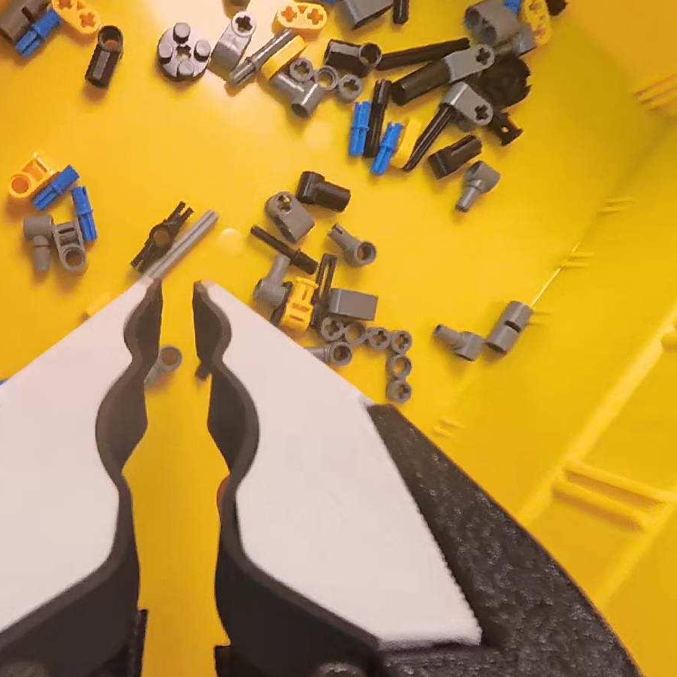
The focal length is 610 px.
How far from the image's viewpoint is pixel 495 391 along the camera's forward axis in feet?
0.687

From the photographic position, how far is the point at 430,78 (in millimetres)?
200

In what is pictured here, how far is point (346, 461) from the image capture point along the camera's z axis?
88 millimetres

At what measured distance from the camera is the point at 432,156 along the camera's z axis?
0.205 m

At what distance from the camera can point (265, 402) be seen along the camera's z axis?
96 mm

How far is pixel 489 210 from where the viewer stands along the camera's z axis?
218mm

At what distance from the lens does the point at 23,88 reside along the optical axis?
6.37 inches

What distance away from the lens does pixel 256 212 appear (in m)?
0.188
